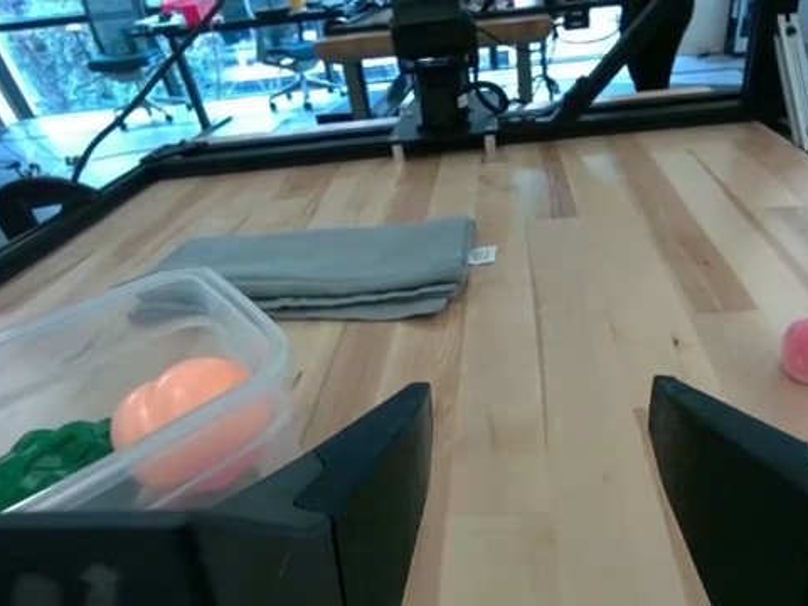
Side of the orange ball seen at (199, 379) the gripper is on (as seen in the image): right
versus the grey cloth seen at (349, 271), the orange ball seen at (199, 379) in camera depth: closer
On the horizontal axis of the image, the grey cloth seen at (349, 271) is positioned relative to the gripper on the left.
The way the grey cloth seen at (349, 271) must go, vertically in the frame, to land at the orange ball seen at (199, 379) is down.
